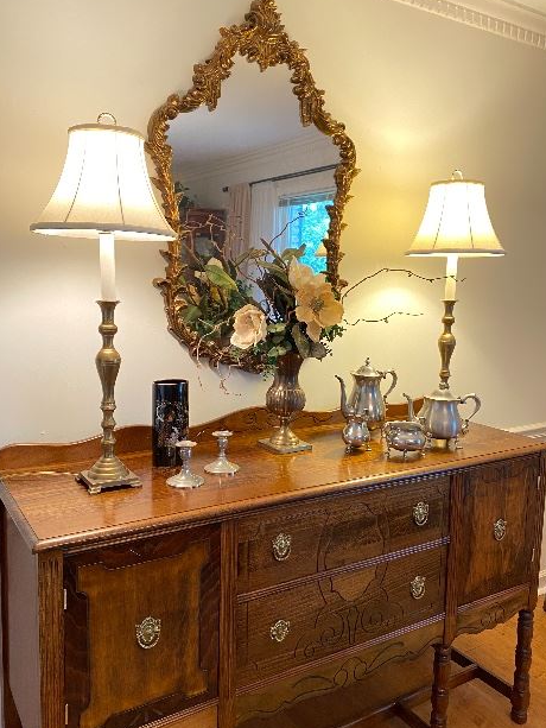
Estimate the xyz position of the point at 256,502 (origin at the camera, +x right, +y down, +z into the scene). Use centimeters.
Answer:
(-4, 33, 149)

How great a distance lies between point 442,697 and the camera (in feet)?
6.49

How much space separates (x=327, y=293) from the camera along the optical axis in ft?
5.71

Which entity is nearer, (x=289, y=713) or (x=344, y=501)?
(x=344, y=501)

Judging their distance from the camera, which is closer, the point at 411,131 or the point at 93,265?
the point at 93,265

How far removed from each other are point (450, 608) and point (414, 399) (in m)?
0.82

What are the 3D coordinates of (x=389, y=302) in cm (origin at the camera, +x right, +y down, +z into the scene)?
(44, -23, 237)

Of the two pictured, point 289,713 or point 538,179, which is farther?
point 538,179

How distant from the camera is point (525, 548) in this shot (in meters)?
2.12

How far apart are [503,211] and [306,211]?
103cm

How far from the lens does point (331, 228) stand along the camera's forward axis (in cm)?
215

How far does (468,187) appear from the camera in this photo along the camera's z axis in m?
2.09

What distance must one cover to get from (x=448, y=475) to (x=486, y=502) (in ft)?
0.70

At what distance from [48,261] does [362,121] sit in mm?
1197

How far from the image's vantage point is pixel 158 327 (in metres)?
1.90

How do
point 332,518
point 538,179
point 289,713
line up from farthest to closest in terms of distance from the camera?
1. point 538,179
2. point 289,713
3. point 332,518

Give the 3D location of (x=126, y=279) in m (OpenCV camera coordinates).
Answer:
(-0.43, -0.25, 1.84)

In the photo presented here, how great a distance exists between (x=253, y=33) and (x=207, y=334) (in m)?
0.92

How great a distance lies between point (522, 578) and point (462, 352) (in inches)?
36.2

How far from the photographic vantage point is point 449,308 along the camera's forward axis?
221cm

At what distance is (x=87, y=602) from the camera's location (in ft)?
4.31

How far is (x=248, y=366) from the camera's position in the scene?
6.70 ft

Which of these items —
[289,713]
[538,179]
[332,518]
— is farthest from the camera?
[538,179]
